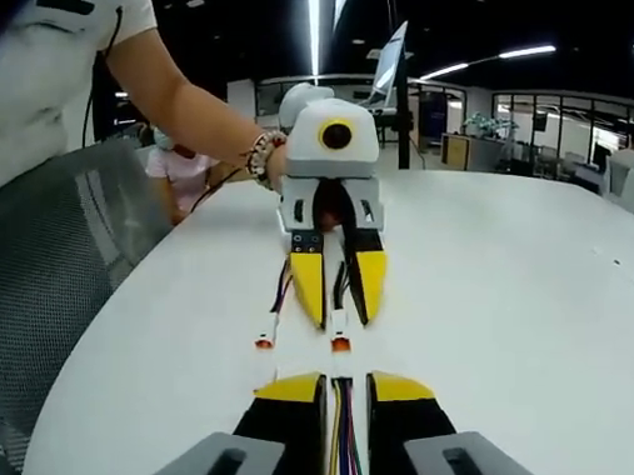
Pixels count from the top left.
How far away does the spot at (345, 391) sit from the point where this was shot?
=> I'd estimate 11.2cm.
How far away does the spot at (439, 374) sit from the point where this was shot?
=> I'd estimate 11.4cm.
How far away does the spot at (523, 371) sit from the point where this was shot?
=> I'd estimate 10.0cm.
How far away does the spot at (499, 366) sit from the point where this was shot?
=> I'd estimate 10.8cm.
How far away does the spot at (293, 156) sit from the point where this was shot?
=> I'd estimate 20.8cm.
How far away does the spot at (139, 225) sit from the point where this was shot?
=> I'd estimate 29.8cm.
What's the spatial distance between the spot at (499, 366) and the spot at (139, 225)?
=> ~39.9cm
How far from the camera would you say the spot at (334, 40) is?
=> Approximately 405.7cm.
